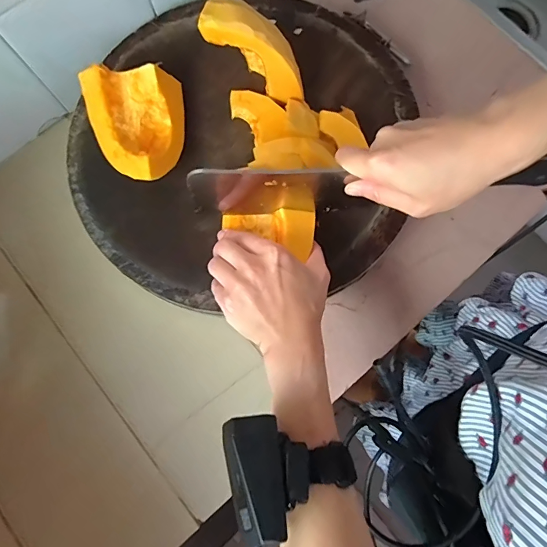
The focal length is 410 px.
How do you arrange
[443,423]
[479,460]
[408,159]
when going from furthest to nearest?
[443,423] → [479,460] → [408,159]

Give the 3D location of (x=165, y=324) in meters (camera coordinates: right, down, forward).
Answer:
(-0.143, 0.066, 0.551)

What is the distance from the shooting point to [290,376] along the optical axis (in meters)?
0.31

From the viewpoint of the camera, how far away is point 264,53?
0.35 metres

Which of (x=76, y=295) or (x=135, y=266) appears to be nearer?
(x=135, y=266)

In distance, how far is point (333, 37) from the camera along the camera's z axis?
0.45 meters

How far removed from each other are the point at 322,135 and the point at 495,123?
190 millimetres

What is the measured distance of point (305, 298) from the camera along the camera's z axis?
340 mm

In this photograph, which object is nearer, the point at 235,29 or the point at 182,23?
the point at 235,29

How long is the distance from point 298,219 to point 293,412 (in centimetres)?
16.6

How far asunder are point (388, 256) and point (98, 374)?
1.145 ft

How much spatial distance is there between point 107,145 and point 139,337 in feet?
0.79

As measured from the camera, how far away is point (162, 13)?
46.4 centimetres

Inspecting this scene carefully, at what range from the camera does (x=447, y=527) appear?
13.26 inches

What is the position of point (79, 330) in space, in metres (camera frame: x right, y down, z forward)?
(-0.223, 0.064, 0.482)

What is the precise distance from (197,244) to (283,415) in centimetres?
19.8

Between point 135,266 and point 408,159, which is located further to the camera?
point 135,266

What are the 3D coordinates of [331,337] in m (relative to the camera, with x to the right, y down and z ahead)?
(0.064, 0.069, 0.454)

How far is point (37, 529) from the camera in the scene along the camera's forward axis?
42.9 cm

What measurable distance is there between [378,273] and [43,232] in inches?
16.00

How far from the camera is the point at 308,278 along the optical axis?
0.35 metres

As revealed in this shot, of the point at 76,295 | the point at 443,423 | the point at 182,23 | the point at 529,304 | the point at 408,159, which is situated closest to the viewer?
the point at 408,159

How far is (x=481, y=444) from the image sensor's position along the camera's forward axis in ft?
1.06
